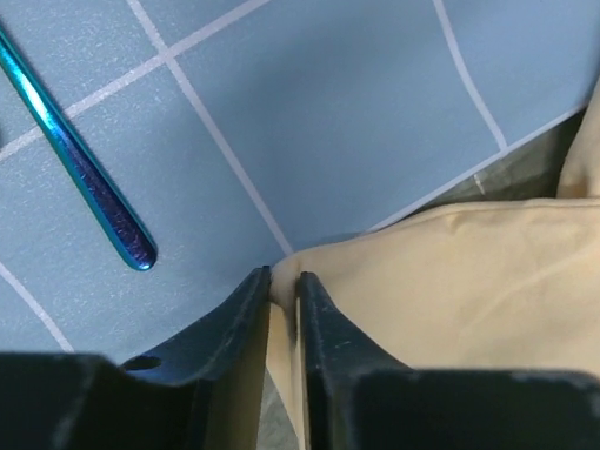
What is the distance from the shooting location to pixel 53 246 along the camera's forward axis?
148 millimetres

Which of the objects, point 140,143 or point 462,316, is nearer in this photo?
point 140,143

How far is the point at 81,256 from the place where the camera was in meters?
0.151

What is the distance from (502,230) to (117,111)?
5.31 inches

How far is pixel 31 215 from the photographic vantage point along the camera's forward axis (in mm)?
144

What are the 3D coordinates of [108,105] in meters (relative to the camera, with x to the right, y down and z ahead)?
(-0.057, -0.036, 0.137)

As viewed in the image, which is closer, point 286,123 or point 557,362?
point 286,123

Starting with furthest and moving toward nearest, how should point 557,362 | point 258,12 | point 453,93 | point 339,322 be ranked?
point 557,362
point 453,93
point 258,12
point 339,322

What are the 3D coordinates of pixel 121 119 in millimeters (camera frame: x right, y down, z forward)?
(-54, -32, 139)

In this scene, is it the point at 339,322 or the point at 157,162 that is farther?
the point at 157,162

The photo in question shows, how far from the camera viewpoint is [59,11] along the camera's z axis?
0.415 ft

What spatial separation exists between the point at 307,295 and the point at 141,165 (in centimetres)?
6.9

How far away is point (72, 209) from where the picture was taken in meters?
0.146

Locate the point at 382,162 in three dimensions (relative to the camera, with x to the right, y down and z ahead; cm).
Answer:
(2.9, -2.2, 16.0)

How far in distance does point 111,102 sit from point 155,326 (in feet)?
0.256

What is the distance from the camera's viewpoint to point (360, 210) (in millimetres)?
165

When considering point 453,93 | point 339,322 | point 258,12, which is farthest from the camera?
point 453,93

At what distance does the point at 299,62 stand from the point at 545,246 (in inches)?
4.19

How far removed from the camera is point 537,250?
0.536 feet

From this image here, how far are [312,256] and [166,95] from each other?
71 millimetres

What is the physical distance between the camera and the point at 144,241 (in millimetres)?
152

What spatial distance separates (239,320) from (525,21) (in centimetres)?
13.6

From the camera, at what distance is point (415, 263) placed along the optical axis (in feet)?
0.549
